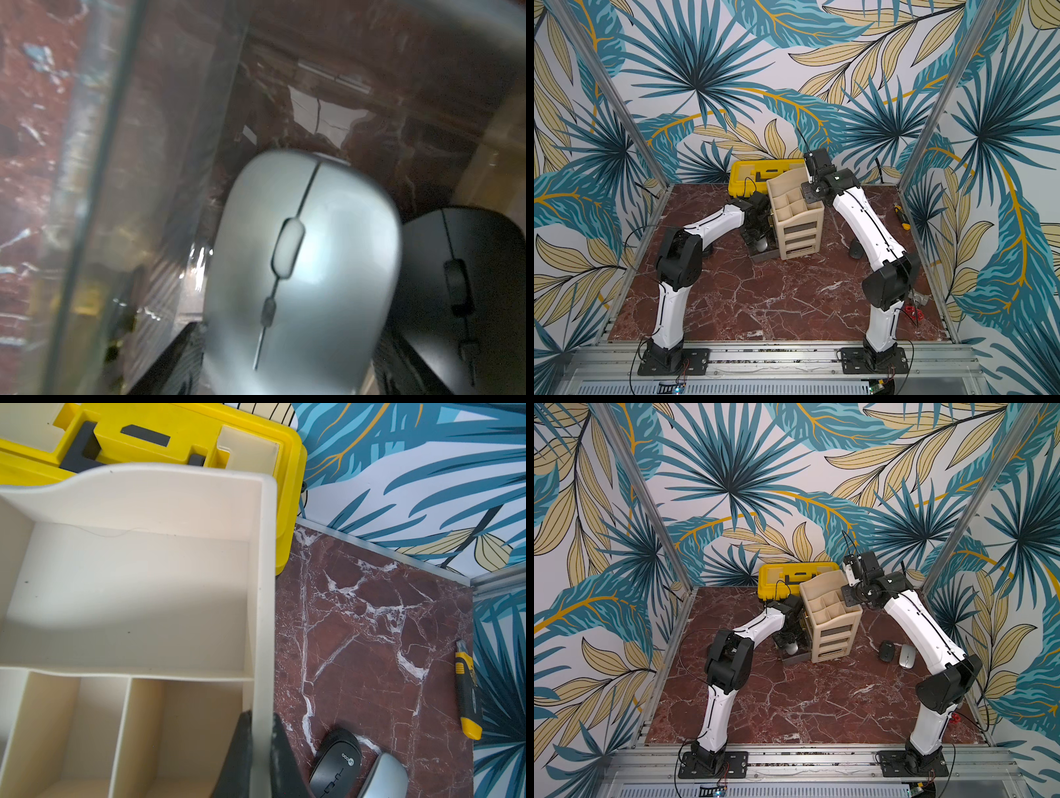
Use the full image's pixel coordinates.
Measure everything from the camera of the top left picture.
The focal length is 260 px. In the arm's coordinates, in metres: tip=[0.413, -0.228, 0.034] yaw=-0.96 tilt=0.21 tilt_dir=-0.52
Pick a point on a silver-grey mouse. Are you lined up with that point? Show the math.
Silver-grey mouse: pixel (301, 266)
Where the gripper would land: (278, 291)
Error right in the picture ≈ 0.003 m
Error up in the picture ≈ 0.032 m
Picture right, in the arm's axes = (cos(yaw), sin(yaw)) = (cos(-0.96), sin(-0.96)) = (0.574, -0.819)
Picture up, in the arm's axes = (-sin(yaw), cos(yaw)) = (0.819, 0.574)
Move = error right · picture right + error up · picture up = 0.003 · (0.574, -0.819) + 0.032 · (0.819, 0.574) = (0.028, 0.016) m
Goal = tip + move = (0.413, -0.228) + (0.028, 0.016) = (0.441, -0.212) m
Distance to move = √(0.028² + 0.016²) = 0.032 m
Lined up (within 0.02 m)? 0.032 ≥ 0.02, so no
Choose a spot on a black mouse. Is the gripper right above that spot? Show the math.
Black mouse: pixel (480, 293)
Where the gripper would land: (278, 291)
Error right in the picture ≈ 0.070 m
Error up in the picture ≈ 0.012 m
Picture right, in the arm's axes = (cos(yaw), sin(yaw)) = (cos(-0.96), sin(-0.96)) = (0.574, -0.819)
Picture up, in the arm's axes = (-sin(yaw), cos(yaw)) = (0.819, 0.574)
Move = error right · picture right + error up · picture up = 0.070 · (0.574, -0.819) + 0.012 · (0.819, 0.574) = (0.050, -0.050) m
Goal = tip + move = (0.413, -0.228) + (0.050, -0.050) = (0.463, -0.278) m
Distance to move = √(0.050² + (-0.050)²) = 0.071 m
Lined up (within 0.02 m)? 0.071 ≥ 0.02, so no
